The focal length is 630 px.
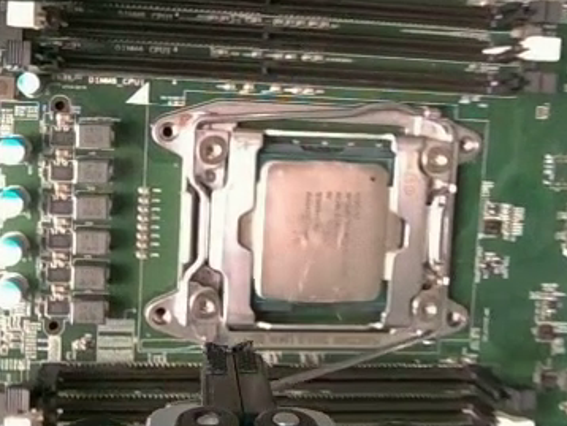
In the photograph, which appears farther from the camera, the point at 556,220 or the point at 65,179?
the point at 556,220

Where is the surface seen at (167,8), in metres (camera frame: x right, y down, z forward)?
(-0.035, -0.061, 0.180)

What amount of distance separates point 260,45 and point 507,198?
0.10 meters

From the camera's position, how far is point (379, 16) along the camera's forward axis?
7.63 inches

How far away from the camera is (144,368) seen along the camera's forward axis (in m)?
0.19

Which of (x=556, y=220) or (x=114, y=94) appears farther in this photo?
(x=556, y=220)

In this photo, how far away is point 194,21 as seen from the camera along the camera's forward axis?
7.20 inches

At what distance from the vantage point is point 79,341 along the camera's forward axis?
0.623ft

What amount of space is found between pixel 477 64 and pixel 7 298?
0.527ft

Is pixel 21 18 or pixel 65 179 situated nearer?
pixel 21 18

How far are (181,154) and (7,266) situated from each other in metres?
0.06

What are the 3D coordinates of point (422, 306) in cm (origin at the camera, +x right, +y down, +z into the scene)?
(4.3, 2.9, 20.6)

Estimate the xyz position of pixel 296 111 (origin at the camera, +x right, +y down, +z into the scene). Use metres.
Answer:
(0.004, -0.031, 0.193)

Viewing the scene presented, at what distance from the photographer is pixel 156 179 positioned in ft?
0.62

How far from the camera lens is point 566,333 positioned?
227mm

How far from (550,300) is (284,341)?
0.09 metres

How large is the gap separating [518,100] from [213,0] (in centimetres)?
10.4

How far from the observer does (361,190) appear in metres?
0.20

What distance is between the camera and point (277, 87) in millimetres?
192

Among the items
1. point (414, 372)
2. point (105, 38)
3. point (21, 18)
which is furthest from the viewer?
point (414, 372)

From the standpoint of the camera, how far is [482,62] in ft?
0.67

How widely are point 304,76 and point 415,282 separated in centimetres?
7.3

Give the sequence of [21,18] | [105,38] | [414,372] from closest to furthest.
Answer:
1. [21,18]
2. [105,38]
3. [414,372]
